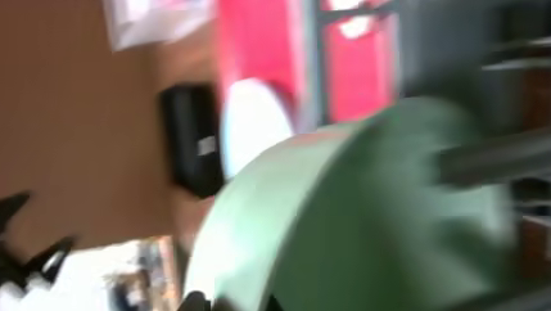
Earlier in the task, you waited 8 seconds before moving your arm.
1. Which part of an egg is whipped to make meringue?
The egg white
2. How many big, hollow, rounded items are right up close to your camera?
One
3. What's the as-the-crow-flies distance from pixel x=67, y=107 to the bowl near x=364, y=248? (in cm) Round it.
Somewhere around 97 cm.
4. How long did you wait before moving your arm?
8 seconds
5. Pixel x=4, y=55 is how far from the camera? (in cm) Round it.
The depth is 89 cm.
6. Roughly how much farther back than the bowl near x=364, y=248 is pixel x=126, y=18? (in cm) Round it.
by 59 cm
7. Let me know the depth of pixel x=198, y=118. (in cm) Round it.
The camera is 62 cm from pixel x=198, y=118.
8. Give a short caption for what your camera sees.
Blurry close-up of a pale green bowl
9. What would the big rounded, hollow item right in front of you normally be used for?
Holding food
